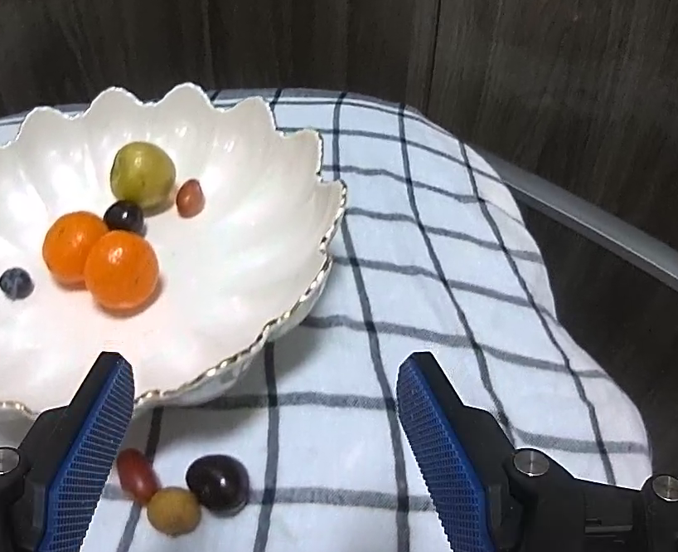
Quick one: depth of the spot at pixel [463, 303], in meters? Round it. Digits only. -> 0.31
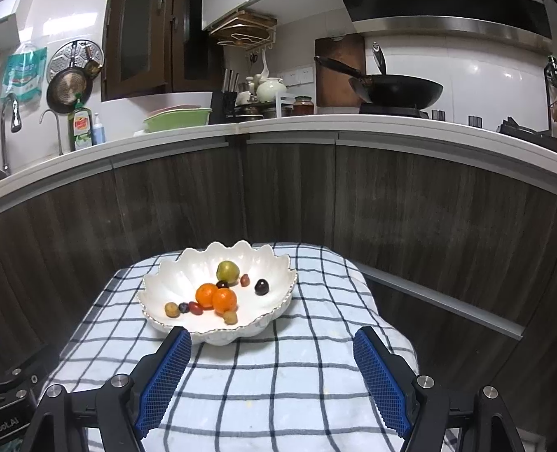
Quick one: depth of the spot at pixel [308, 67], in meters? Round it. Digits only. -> 1.15
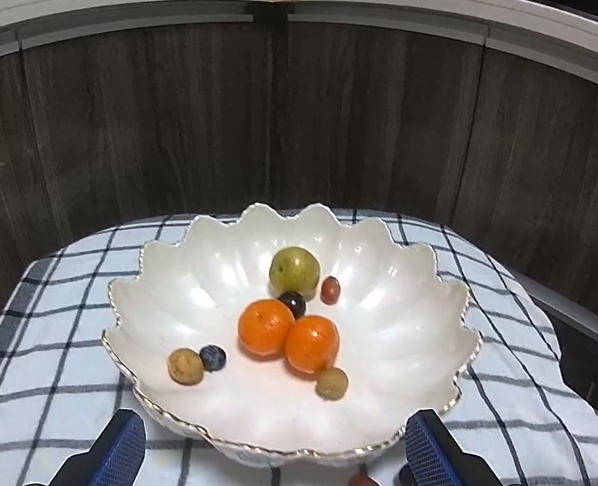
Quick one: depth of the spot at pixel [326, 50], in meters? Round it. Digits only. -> 0.62
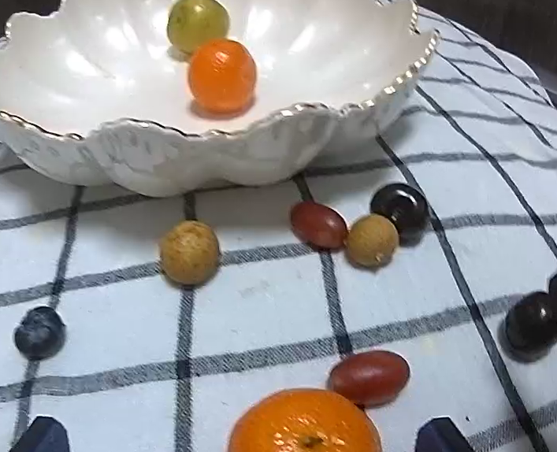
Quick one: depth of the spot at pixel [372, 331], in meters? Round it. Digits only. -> 0.19
